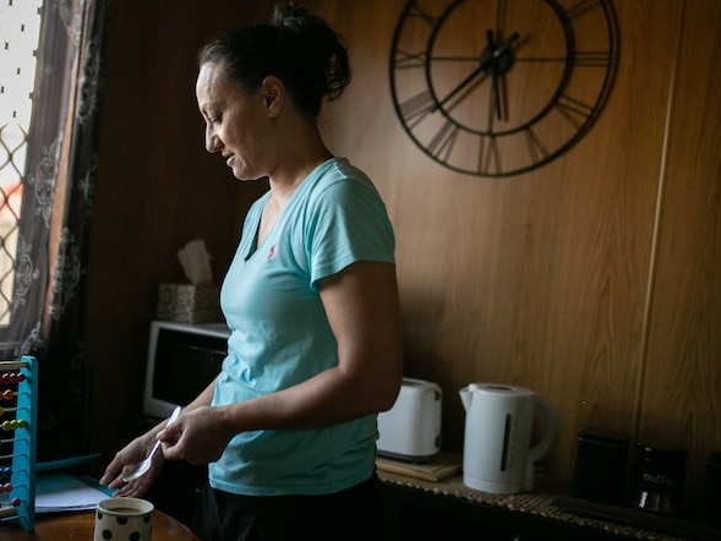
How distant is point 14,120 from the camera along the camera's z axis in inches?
92.9

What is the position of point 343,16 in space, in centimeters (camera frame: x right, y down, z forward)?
(-6, -89, 309)

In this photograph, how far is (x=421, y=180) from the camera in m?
2.93

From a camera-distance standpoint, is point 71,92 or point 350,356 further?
point 71,92

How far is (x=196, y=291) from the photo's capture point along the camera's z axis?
2825 millimetres

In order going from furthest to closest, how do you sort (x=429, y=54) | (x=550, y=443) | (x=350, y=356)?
(x=429, y=54)
(x=550, y=443)
(x=350, y=356)

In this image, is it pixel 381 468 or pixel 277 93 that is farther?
pixel 381 468

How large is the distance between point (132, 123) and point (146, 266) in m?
0.47

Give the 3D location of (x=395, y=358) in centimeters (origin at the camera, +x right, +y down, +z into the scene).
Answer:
(5, 12, 123)

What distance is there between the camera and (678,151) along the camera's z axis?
8.38 feet

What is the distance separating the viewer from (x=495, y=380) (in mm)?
2787

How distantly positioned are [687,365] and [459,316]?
678mm

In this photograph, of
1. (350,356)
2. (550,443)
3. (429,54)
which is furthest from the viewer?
(429,54)

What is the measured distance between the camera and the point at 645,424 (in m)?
2.59

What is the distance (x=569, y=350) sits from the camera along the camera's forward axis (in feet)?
8.83

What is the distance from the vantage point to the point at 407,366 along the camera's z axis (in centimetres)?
294

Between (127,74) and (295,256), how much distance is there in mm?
1697

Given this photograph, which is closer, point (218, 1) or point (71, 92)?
point (71, 92)

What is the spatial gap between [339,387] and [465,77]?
6.03 feet

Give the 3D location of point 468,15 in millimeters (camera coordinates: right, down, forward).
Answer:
(342, -813, 2846)

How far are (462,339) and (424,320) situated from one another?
14 cm

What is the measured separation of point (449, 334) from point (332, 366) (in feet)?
5.14

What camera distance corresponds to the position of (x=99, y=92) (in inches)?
99.4
